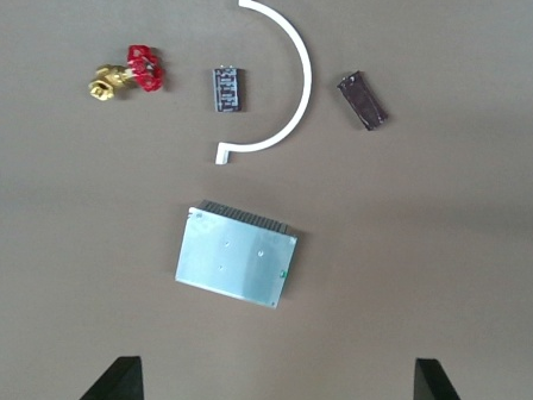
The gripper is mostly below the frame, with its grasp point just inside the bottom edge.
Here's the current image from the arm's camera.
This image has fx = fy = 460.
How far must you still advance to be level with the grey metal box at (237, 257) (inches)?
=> 15.2 in or so.
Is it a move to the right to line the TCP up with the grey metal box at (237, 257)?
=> No.
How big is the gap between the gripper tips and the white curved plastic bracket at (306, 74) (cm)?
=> Close to 39.2 cm.
